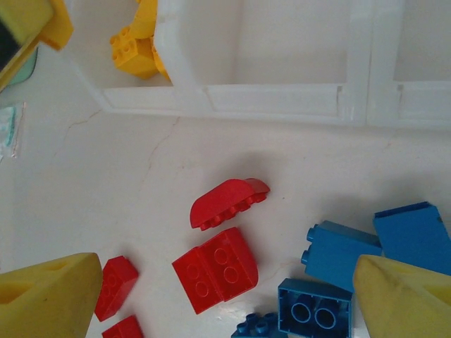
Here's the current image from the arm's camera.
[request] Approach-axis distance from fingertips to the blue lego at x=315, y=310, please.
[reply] Roughly 0.053 metres ahead of the tips.
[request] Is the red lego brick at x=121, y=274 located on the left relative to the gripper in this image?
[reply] yes
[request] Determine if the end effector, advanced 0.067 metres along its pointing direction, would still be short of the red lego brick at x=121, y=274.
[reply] yes
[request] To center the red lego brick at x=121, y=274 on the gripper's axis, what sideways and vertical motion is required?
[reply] Move the gripper 0.107 metres left and 0.150 metres down.
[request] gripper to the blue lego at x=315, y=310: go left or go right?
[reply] It's right for the blue lego at x=315, y=310.
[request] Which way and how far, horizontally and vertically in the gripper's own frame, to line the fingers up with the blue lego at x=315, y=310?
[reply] In the end effector's frame, pointing the fingers straight at the blue lego at x=315, y=310 calls for a shift of 0.059 metres right and 0.094 metres down.
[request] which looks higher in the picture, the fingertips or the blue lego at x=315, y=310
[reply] The fingertips are higher in the picture.
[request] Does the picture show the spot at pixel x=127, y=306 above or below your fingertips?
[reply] In the picture, the spot at pixel x=127, y=306 is below the fingertips.
